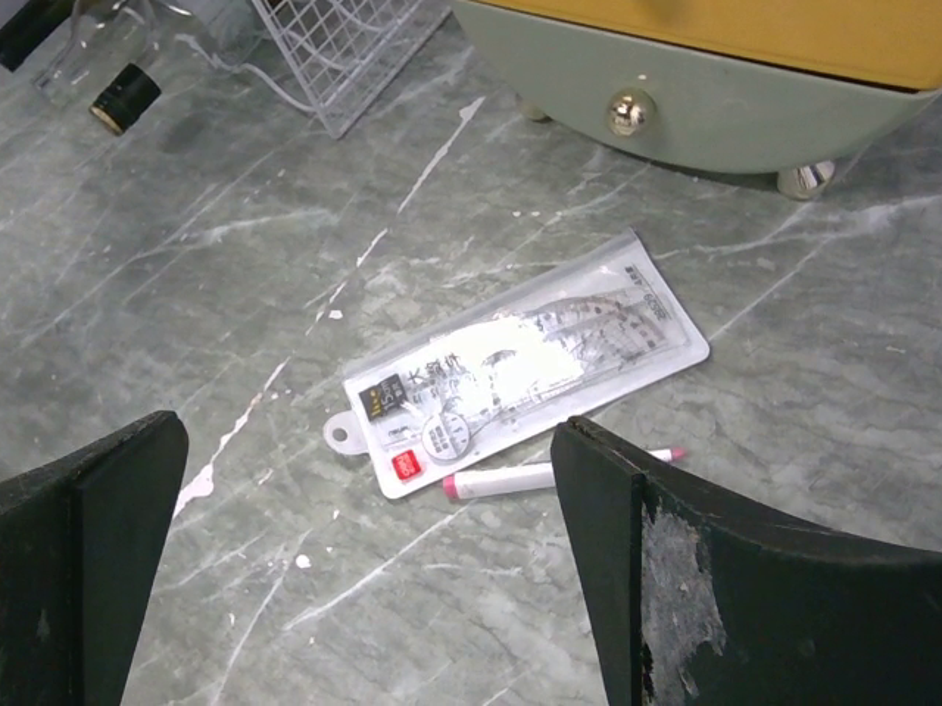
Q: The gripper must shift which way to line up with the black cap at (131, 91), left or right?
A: Left
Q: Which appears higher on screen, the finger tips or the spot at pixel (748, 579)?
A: The finger tips
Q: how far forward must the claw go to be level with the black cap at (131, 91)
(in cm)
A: Approx. 34.9 centimetres
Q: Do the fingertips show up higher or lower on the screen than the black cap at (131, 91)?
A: Lower
